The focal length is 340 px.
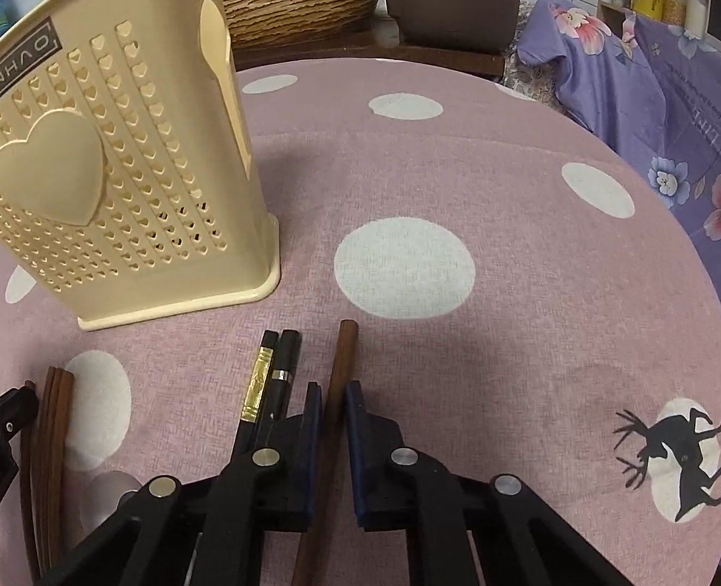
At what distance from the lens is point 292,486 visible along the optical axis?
0.230 feet

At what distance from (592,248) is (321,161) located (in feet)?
0.63

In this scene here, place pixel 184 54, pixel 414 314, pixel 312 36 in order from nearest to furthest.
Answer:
pixel 184 54 → pixel 414 314 → pixel 312 36

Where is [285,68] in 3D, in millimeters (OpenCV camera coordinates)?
(-99, -321, 394)

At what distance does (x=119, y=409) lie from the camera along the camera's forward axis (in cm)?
12.5

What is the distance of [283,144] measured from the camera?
249mm

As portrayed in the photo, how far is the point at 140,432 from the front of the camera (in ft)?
0.39

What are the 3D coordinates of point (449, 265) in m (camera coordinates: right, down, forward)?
(0.045, -0.014, 0.168)

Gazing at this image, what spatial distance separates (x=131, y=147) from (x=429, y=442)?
0.15 meters

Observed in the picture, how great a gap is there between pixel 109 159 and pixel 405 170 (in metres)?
0.18

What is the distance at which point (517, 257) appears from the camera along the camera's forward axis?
0.17m

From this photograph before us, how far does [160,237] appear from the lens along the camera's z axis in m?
0.12

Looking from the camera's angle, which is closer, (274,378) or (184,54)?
(184,54)

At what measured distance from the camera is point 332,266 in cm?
17.0

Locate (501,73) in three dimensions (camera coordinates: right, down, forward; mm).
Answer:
(252, -382, 458)

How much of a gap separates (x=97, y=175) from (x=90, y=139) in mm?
15

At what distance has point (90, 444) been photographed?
11.3 cm

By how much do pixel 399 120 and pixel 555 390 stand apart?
242 millimetres

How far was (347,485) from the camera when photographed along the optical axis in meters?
0.11

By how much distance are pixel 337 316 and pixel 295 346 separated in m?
0.02

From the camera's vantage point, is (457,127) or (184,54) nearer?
(184,54)

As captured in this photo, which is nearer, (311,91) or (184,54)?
(184,54)

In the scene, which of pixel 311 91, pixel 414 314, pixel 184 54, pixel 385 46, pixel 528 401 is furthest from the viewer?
pixel 385 46
